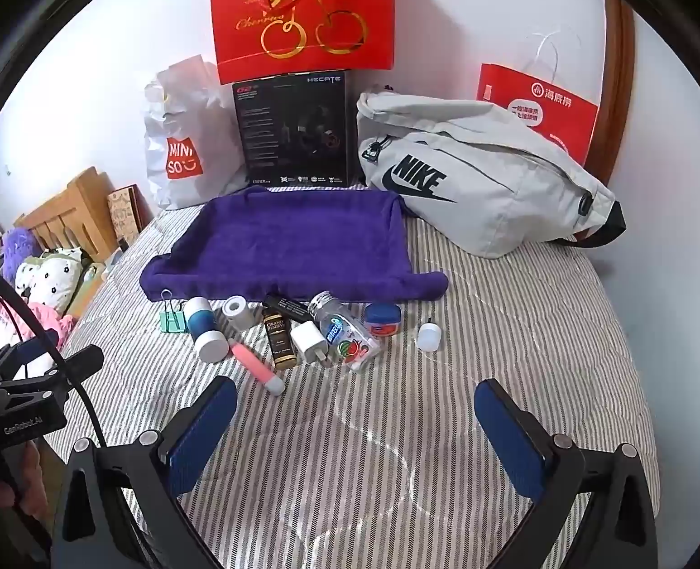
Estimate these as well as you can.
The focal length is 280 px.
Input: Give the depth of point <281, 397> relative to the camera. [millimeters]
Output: Close to 240 mm.
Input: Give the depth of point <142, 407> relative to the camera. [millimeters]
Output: Close to 223 mm.
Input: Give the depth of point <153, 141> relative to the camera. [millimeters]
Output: Close to 406 mm.
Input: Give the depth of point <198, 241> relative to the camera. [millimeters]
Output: Close to 399 mm.
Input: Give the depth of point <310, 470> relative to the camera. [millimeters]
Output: Close to 192 mm.
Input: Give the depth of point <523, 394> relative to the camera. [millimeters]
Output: Close to 227 mm.
